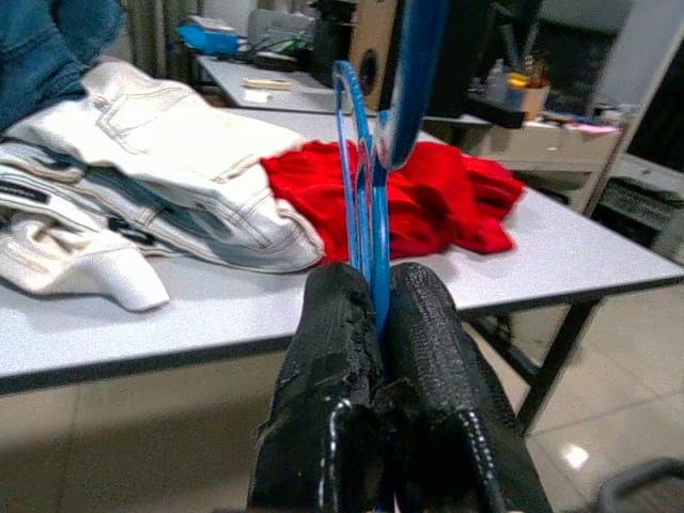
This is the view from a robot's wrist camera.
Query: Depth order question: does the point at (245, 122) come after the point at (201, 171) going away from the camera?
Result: Yes
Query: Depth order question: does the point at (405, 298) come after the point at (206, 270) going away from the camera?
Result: No
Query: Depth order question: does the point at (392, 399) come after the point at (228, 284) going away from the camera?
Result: No
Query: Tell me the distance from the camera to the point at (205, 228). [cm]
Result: Approximately 36.4 centimetres
